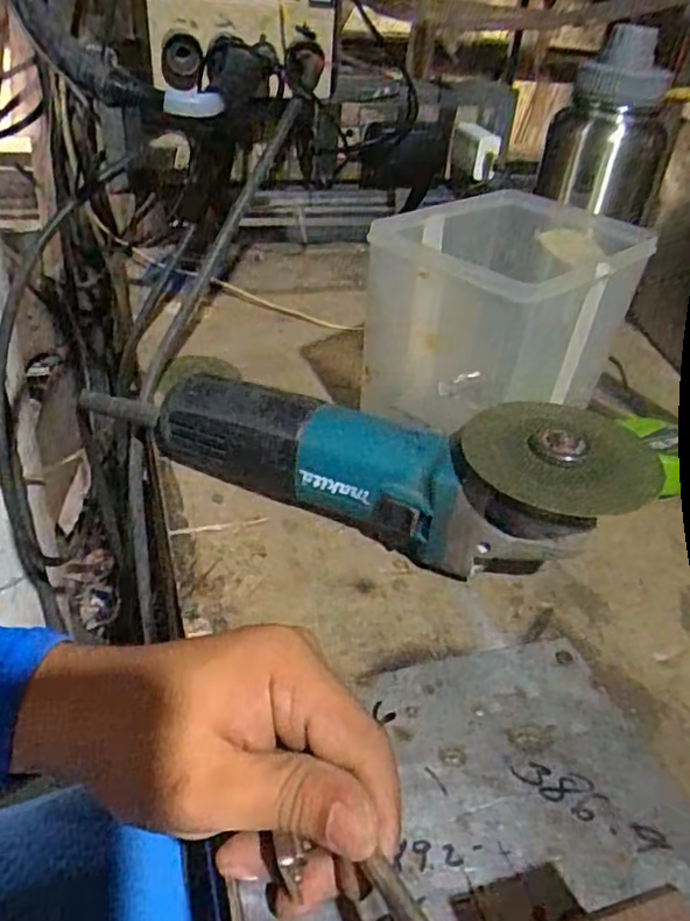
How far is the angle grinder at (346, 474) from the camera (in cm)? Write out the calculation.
Endpoints: (80, 404), (678, 456)
Physical size ≈ 36.1 cm
Size in the image = √((678 - 80)² + (456 - 404)²) = 600 px
Focal length ≈ 680 px
Depth = focal length · physical size / size in the image = 680 · 36.1 / 600 = 40.9 cm
